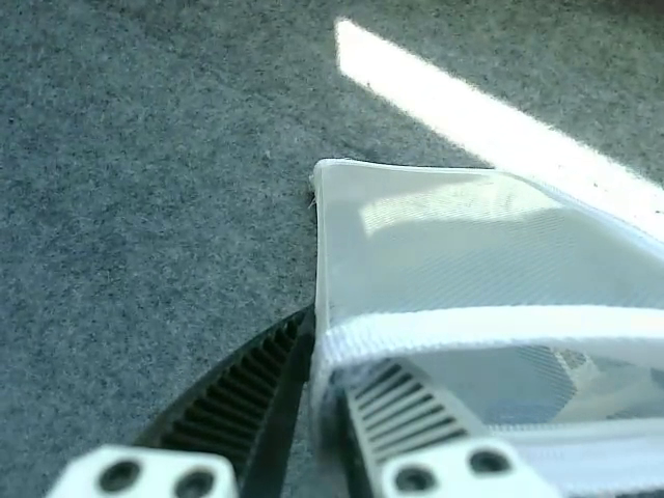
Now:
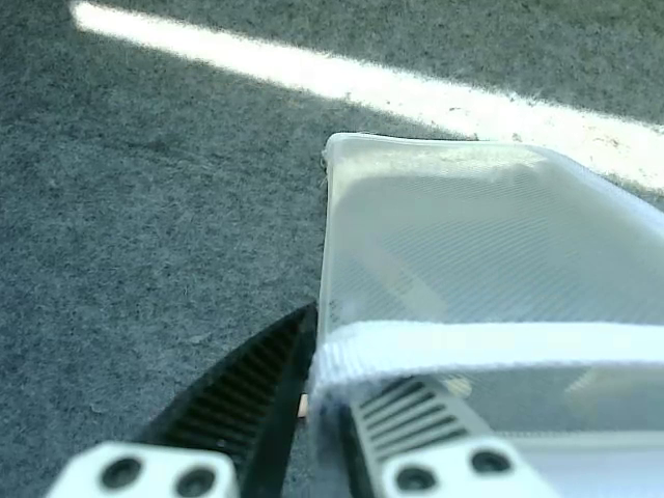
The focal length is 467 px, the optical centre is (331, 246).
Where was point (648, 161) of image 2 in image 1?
out of view
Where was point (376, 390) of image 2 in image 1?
moved
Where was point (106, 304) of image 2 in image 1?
[275, 278]
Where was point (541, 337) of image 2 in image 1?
moved
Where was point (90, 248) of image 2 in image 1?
[280, 225]
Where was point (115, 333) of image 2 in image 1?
[273, 307]
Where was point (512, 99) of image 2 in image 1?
out of view
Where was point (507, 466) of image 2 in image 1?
on the gripper
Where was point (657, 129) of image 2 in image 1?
out of view
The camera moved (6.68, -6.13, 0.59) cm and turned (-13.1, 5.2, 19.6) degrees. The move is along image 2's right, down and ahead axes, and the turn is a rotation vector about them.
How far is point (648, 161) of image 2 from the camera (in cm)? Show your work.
In image 1: out of view, so can't triangulate
Depth ≈ 28.7 cm
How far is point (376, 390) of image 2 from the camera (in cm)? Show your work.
In image 1: it moved, so can't triangulate
Depth ≈ 9.6 cm
